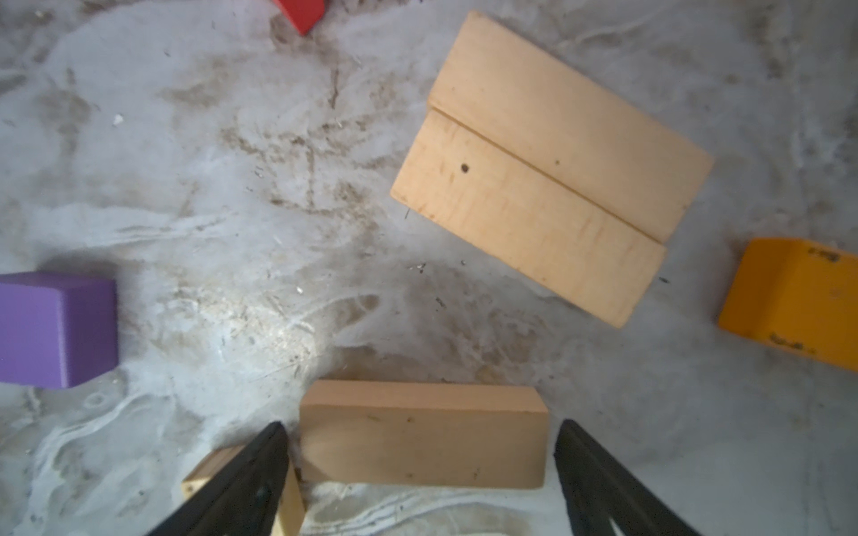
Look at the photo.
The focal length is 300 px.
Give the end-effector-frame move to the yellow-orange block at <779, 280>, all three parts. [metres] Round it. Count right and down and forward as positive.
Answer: [0.10, -0.05, 0.01]
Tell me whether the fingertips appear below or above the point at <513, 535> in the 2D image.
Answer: above
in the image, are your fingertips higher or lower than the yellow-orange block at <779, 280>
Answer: lower
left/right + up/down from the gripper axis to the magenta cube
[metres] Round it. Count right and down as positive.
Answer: [-0.10, -0.03]
